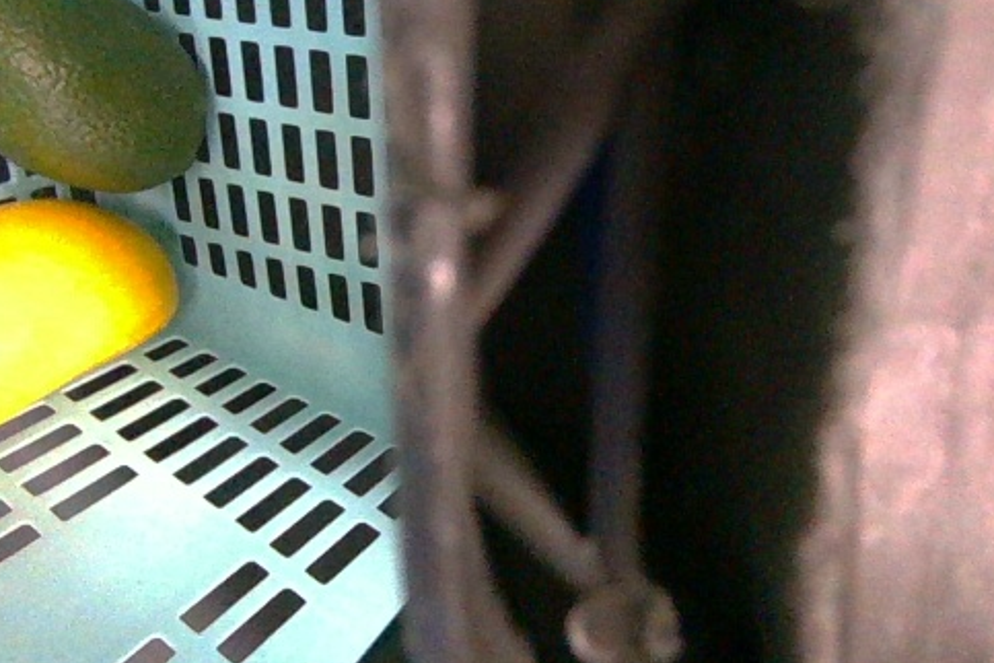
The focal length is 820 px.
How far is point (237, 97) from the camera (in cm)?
27.1
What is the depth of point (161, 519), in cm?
23.8
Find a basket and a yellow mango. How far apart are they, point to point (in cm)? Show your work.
Basket: at (184, 519), depth: about 23.9 cm
Yellow mango: at (38, 289), depth: about 25.2 cm
Offset across the image: about 8.4 cm
Depth offset = 25.2 - 23.9 = 1.3 cm
Straight-line distance = sqrt(offset across the image^2 + depth offset^2) = sqrt(8.4^2 + 1.3^2) = 8.5 cm
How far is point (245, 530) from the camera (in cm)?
23.7
